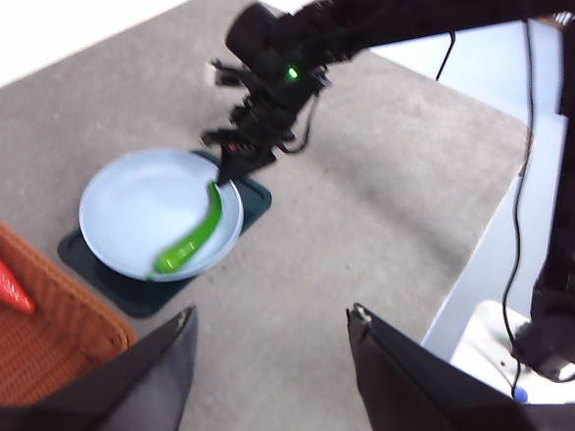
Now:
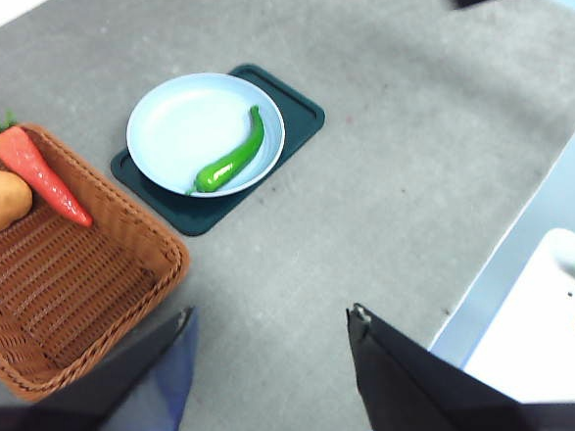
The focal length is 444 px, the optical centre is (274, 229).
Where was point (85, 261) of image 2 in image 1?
[26, 349]
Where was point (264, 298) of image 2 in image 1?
[215, 380]
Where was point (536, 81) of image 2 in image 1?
[459, 166]
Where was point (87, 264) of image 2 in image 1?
[28, 353]
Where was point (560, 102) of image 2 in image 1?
[481, 184]
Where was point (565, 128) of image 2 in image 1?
[487, 207]
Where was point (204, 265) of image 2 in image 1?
hidden
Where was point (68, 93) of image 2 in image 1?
[17, 177]
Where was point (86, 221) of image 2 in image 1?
[29, 308]
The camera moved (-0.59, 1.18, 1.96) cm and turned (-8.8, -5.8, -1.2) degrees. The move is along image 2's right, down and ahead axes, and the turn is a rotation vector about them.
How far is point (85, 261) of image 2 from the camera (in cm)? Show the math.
Match in image 1: (26, 349)
Lens distortion: small
With the camera's turn undone = (26, 349) rotated by (8.8, 5.8, 1.2) degrees = (86, 270)
Disparity in y = 270 − 261 = 9 px, too small to triangulate
Depth by eye ≈ 49.2 cm
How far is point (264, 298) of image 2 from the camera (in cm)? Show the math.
Match in image 1: (215, 380)
Lens distortion: small
With the camera's turn undone = (215, 380) rotated by (8.8, 5.8, 1.2) degrees = (259, 305)
Disparity in y = 305 − 298 = 7 px, too small to triangulate
Depth by eye ≈ 48.9 cm
